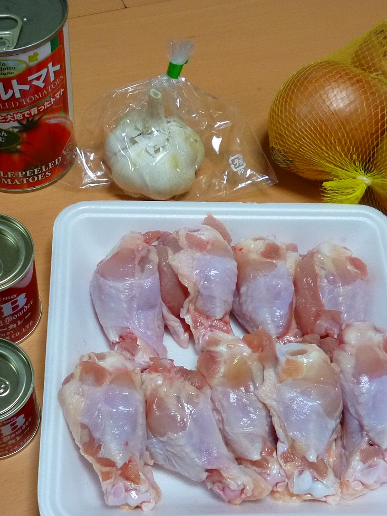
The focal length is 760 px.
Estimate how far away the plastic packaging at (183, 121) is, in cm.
47.7
